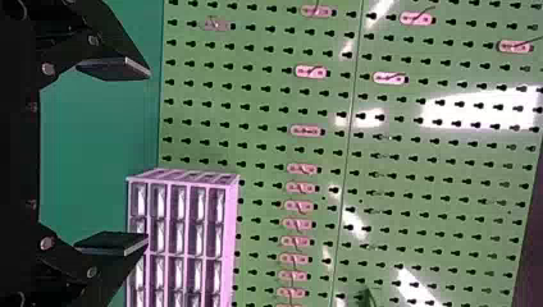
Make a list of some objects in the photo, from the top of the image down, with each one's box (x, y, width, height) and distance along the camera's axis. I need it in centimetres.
green pegboard: [160, 0, 383, 307], 71.8 cm
pink pegboard hook: [400, 12, 35, 15], 68.3 cm
pink pegboard hook: [202, 15, 29, 17], 69.3 cm
pink pegboard hook: [498, 40, 36, 14], 68.3 cm
pink pegboard hook: [295, 65, 33, 14], 70.1 cm
pink pegboard hook: [373, 72, 36, 14], 70.1 cm
pink pegboard hook: [291, 125, 33, 12], 71.8 cm
pink pegboard hook: [287, 164, 32, 11], 72.7 cm
pink storage organizer: [127, 169, 112, 138], 59.0 cm
pink pegboard hook: [286, 182, 32, 12], 73.3 cm
pink pegboard hook: [284, 200, 31, 15], 73.8 cm
pink pegboard hook: [282, 219, 30, 13], 74.4 cm
pink pegboard hook: [280, 235, 30, 13], 74.8 cm
pink pegboard hook: [279, 253, 30, 12], 75.7 cm
pink pegboard hook: [278, 271, 29, 10], 75.9 cm
pink pegboard hook: [277, 288, 29, 11], 76.4 cm

